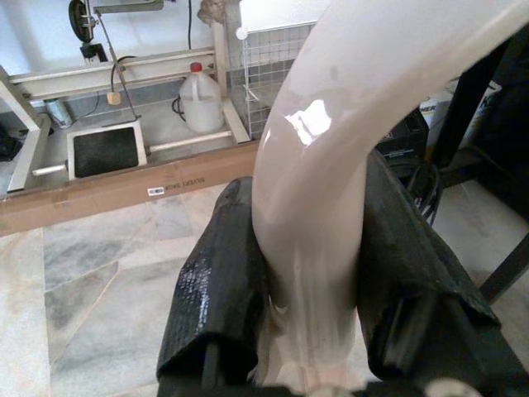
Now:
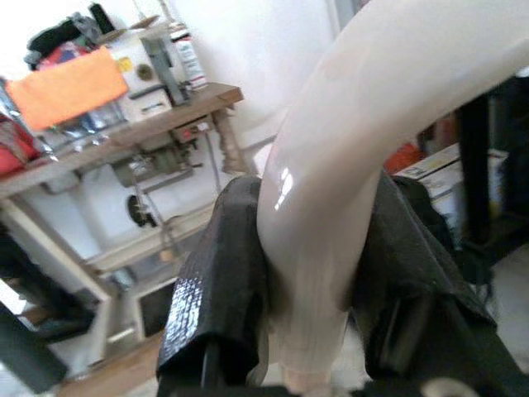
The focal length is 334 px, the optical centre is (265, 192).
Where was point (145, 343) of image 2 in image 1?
[74, 182]
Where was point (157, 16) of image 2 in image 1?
out of view
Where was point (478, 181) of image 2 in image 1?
[468, 103]
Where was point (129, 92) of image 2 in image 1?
out of view
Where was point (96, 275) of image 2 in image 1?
[25, 100]
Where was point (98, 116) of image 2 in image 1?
out of view
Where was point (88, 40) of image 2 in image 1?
out of view
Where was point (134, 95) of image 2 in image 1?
out of view
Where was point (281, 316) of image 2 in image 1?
on the gripper
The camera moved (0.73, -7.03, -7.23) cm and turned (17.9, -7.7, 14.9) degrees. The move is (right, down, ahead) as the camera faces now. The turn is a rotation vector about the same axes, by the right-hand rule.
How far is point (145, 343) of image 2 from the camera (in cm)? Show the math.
Same point in image 1: (74, 182)
Lens distortion: small
Corrected for the turn = (74, 182) rotated by (-17.9, 7.7, -14.9) degrees = (137, 330)
Shift in y = 330 − 343 = -13 px
Pixels from centre = 330 − 192 = 138 px
Depth = (focal length × move down − pixels from centre × move ahead) / shift = (334 × (-7.03) − 138 × (-7.23)) / (-13) = (-2348.02 − (-997.74)) / (-13) = -1350.28 / (-13) = 103.9 cm
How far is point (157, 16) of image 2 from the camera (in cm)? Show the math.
Same point in image 1: out of view, so can't triangulate
Depth ≈ 115.4 cm
